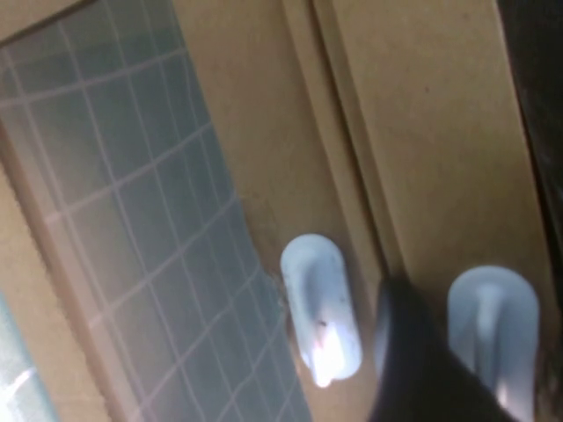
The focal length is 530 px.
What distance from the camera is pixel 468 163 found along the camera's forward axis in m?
0.100

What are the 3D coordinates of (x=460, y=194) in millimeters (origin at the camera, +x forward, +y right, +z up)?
(102, 36, 4)

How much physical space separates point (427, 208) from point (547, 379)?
4.2cm

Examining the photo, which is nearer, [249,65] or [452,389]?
[452,389]

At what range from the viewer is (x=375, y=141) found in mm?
103

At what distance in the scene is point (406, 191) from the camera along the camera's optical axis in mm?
104

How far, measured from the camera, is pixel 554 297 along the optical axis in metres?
0.104

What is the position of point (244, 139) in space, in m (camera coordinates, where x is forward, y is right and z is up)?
(0.114, -0.006, 0.017)

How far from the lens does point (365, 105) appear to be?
10.1cm

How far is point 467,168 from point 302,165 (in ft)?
0.108

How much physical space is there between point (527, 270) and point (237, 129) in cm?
6.5

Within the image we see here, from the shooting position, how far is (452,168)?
101mm

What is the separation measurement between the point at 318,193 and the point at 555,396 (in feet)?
0.210

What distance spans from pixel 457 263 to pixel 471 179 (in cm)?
1.8

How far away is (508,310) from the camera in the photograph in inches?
4.08

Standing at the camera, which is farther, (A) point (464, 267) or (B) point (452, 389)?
(A) point (464, 267)

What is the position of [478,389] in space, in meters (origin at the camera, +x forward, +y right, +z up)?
(0.072, 0.027, -0.023)

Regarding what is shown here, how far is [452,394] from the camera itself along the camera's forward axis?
71mm

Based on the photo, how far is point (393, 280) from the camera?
0.113m

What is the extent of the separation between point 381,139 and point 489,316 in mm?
40

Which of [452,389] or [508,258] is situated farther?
[508,258]
